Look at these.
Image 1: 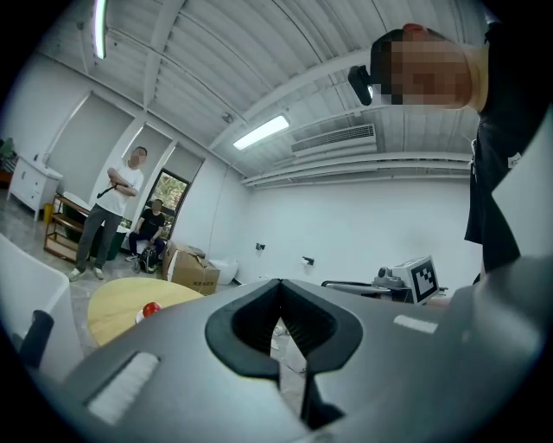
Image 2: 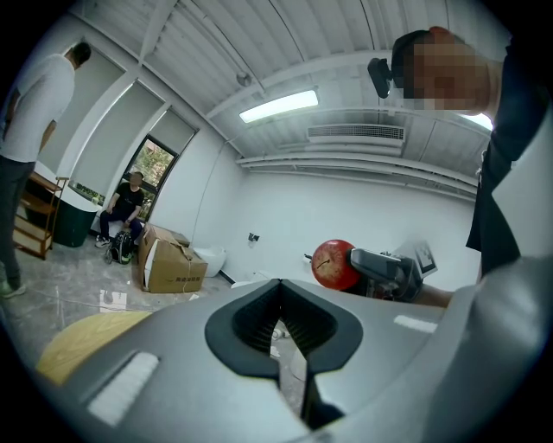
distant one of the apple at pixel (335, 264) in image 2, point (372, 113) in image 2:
point (372, 113) in image 2
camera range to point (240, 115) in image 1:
1.56m
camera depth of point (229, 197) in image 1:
3.31m
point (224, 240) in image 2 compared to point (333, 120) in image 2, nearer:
point (333, 120) in image 2
